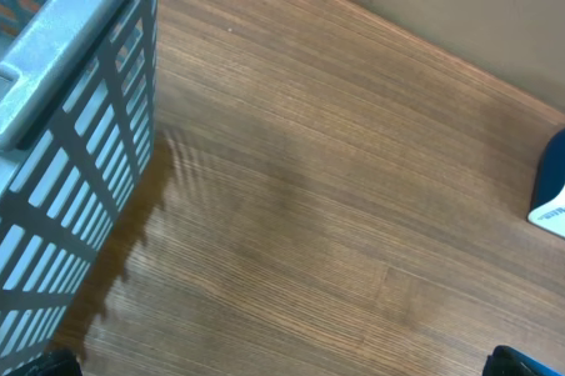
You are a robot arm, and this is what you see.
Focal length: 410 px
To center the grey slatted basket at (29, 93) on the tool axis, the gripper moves 0.067 m to the left and 0.057 m up.
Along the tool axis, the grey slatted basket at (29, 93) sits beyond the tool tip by 0.041 m.
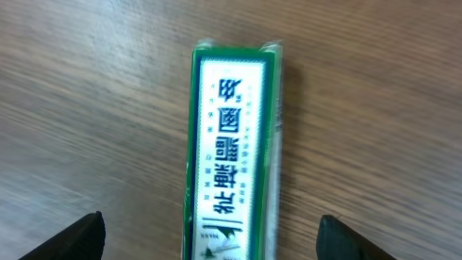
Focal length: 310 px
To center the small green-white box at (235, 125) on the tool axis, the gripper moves 0.009 m to the right and 0.021 m up.
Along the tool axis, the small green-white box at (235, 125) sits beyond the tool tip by 0.030 m.
